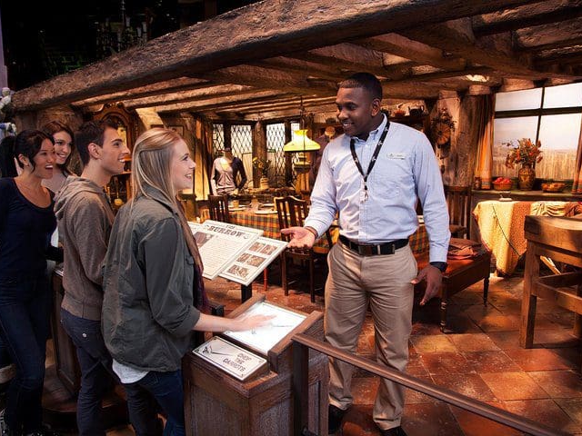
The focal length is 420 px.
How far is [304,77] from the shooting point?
489cm

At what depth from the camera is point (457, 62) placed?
3.99 meters

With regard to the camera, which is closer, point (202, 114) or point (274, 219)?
point (274, 219)

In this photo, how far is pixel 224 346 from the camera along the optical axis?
61.2 inches

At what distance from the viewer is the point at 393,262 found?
217cm

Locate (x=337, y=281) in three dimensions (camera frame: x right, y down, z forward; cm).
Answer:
(26, 36, 236)

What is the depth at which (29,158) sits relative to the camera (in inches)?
85.5

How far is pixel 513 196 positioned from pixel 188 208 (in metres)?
6.52

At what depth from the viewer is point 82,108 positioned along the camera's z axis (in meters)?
6.85

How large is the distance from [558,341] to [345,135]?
2975 millimetres

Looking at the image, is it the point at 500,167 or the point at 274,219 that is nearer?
the point at 274,219

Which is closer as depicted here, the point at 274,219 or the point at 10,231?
the point at 10,231

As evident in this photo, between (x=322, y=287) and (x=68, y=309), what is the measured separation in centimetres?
349

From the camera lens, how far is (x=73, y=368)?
2473mm

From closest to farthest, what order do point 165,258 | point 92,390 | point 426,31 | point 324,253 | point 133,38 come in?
1. point 165,258
2. point 92,390
3. point 426,31
4. point 324,253
5. point 133,38

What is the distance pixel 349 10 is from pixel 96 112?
6417 millimetres

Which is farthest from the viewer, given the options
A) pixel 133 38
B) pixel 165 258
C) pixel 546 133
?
pixel 133 38

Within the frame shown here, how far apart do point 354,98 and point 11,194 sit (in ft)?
5.83

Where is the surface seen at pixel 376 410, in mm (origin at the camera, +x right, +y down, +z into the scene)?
(486, 1090, 2362)

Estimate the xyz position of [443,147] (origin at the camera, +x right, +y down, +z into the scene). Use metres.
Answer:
(2.56, -1.18, 7.03)

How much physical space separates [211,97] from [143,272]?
500cm

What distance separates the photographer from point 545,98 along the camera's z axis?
6467 mm

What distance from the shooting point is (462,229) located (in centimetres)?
522
